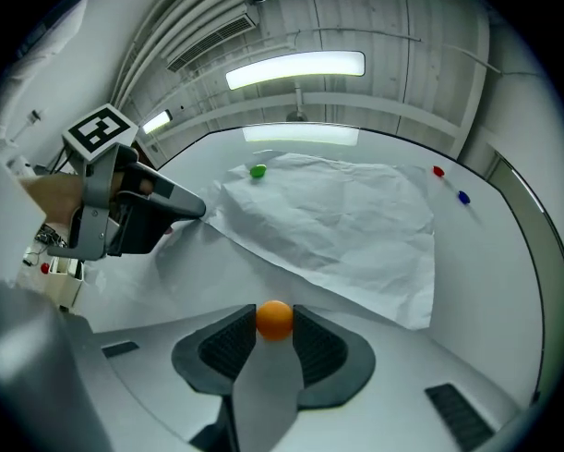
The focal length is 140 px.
the paper at pixel x=342, y=226 depth estimate: 14.4 centimeters
the surface at x=274, y=326 distance to camera: 9.1 centimeters
how much farther the surface at x=328, y=254 is than the surface at x=271, y=334: 3.5 centimeters
distance from camera to the surface at x=376, y=292: 9.8 centimeters
range the paper at pixel x=342, y=226 to the surface at x=274, y=326: 11.8 centimeters
depth separation the surface at x=201, y=299 to the surface at x=380, y=129: 98.2 centimeters
